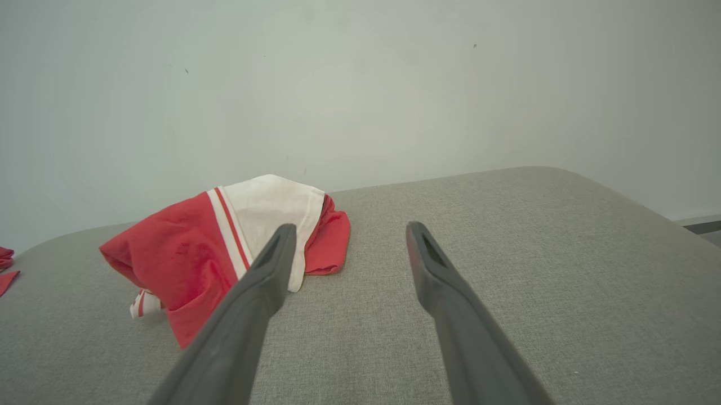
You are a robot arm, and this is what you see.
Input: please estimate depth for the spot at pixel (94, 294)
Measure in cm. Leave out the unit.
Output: 30.7
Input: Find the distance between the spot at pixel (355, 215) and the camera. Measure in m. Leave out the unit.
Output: 0.383
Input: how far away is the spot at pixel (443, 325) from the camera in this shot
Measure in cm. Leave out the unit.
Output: 7.6
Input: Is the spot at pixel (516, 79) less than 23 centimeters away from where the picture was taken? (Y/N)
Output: N
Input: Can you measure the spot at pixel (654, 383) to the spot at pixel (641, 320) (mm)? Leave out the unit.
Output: 51
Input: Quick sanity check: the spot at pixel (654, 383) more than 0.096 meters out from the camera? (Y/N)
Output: Y
